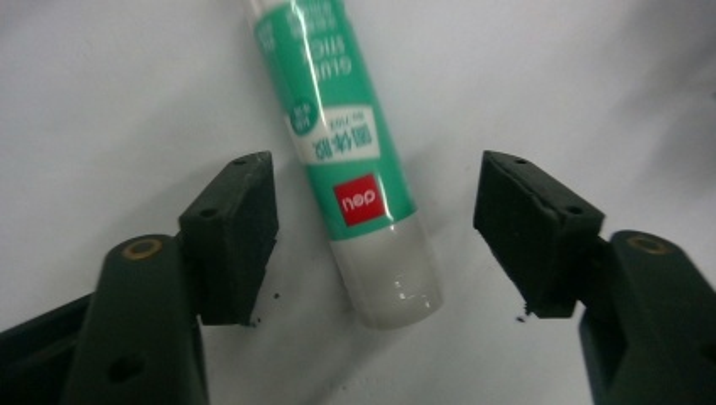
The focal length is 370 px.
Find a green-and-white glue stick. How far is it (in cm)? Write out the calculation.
Position in the image: (301, 27)
Edges: (306, 169), (391, 139)
Span in the image = √((391 − 306)² + (169 − 139)²) = 90 px
True span ≈ 2.2 cm
Depth = focal length × true span / span in the image = 370 × 2.2 / 90 = 9.0 cm
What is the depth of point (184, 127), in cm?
10.2
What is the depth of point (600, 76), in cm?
13.0
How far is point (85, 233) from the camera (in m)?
0.097
